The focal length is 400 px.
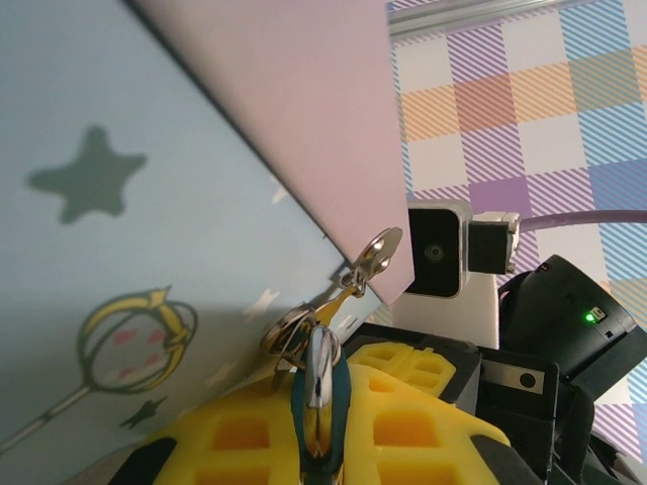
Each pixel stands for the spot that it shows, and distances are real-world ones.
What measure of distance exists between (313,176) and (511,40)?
2.442 ft

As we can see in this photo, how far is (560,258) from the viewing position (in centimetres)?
23.6

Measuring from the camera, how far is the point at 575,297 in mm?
219

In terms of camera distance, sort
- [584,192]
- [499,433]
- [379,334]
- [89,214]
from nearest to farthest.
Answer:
[89,214] → [499,433] → [379,334] → [584,192]

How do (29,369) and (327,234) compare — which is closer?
(29,369)

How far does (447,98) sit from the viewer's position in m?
0.669

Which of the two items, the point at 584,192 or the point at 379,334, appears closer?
the point at 379,334

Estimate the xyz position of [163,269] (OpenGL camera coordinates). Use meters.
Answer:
(-0.021, -0.003, -0.053)

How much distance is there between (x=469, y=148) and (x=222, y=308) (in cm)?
66.5

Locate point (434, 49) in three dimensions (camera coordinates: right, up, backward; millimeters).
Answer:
(202, 338, -683)

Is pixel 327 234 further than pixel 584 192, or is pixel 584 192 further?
pixel 584 192

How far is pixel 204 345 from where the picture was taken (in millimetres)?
67

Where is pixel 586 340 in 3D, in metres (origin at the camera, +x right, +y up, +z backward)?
(0.147, -0.052, -0.214)

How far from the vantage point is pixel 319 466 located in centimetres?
6.5

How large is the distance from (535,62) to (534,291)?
1.864 ft

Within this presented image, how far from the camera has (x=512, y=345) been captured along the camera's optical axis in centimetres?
23.0

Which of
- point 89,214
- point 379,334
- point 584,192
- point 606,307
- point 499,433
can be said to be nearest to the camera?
point 89,214

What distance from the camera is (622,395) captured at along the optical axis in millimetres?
561

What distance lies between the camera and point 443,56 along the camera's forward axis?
0.678 meters

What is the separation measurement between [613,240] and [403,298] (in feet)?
1.828

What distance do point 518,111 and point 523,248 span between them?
0.730 feet

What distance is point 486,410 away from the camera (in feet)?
0.559

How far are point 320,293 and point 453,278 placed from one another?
10.4 cm
